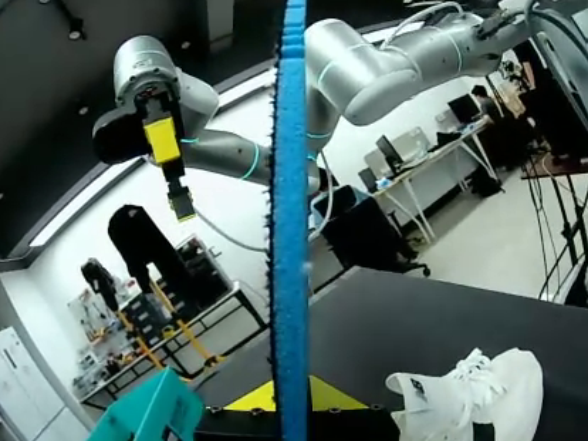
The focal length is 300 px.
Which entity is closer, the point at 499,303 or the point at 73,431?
the point at 499,303

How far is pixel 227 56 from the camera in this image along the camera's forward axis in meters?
2.982

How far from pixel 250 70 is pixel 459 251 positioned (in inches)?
109.44

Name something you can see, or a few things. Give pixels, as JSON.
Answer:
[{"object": "insole", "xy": [291, 199]}]

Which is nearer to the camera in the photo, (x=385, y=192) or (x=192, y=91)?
(x=192, y=91)

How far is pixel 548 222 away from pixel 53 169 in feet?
15.818

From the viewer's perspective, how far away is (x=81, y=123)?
2.623 metres

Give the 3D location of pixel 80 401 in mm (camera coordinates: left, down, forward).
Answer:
(2466, 1925, 2280)

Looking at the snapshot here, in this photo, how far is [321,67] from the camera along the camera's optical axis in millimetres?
420

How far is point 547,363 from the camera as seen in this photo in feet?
0.791

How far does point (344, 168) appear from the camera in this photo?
3553 mm

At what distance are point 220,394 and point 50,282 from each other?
357.5 centimetres

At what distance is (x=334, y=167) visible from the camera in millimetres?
3530

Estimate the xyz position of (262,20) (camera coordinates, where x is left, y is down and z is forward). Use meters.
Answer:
(0.383, -2.424, 3.020)

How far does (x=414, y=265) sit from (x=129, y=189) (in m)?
3.113

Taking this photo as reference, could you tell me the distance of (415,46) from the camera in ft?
1.386

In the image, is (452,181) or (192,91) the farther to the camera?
(452,181)

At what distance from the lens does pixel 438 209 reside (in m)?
3.808
